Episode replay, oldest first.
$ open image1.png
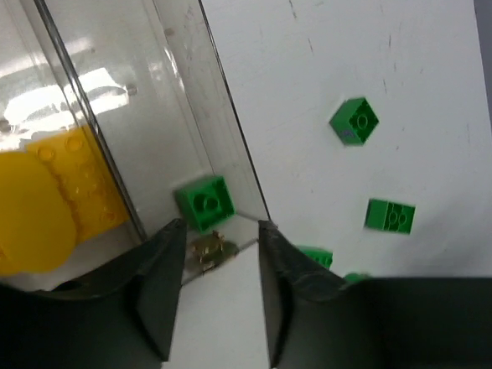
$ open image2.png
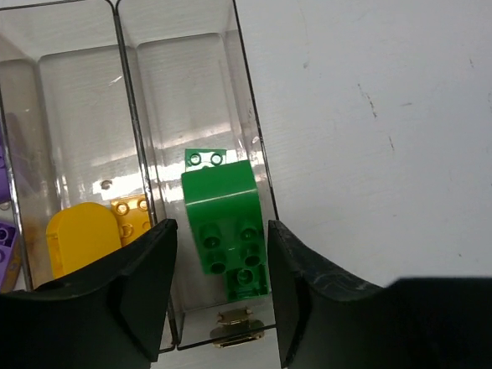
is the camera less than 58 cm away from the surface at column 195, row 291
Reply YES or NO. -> YES
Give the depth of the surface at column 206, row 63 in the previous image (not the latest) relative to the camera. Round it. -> 20 cm
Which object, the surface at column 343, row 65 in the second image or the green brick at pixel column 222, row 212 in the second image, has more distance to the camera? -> the surface at column 343, row 65 in the second image
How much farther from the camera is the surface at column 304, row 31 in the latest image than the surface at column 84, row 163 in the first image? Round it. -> 10 cm
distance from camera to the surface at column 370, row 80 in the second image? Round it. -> 29 cm
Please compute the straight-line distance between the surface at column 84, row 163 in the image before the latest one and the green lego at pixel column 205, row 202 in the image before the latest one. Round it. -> 8 cm
